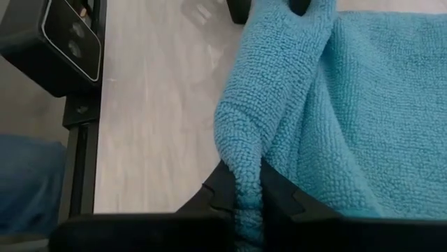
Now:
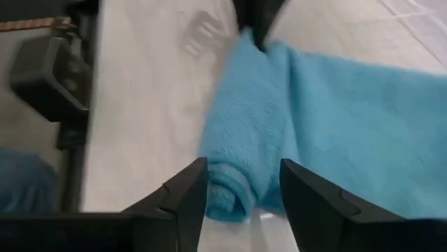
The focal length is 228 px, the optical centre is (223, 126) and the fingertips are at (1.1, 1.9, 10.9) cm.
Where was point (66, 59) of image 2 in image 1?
[66, 20]
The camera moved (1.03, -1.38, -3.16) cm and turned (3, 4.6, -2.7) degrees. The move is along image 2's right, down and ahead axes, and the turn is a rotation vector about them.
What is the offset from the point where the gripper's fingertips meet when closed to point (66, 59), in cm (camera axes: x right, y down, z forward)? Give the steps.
In image 1: (66, 20)
Lens distortion: small
With the camera's turn undone = (66, 20) rotated by (-3, -4.6, 2.7) degrees = (47, 20)
Shift in y = 20 - 59 = -39 px
Pixels from centre = 20 - 126 = -106 px
Depth = (focal length * move down - pixels from centre * move ahead) / shift = (228 * (-1.38) - (-106) * (-3.16)) / (-39) = (-314.64 - 334.96) / (-39) = -649.6 / (-39) = 16.7 cm
Right of the camera = (x - centre x) * depth / focal length = (66 - 223) * 16.7 / 228 = -11.5 cm
Down from the camera = (y - centre y) * depth / focal length = (59 - 126) * 16.7 / 228 = -4.9 cm
Offset = (right, down, depth) - fingertips = (-11.5, -4.9, 16.7) - (1.1, 1.9, 10.9) = (-12.6, -6.8, 5.8) cm
Between the fingers? no
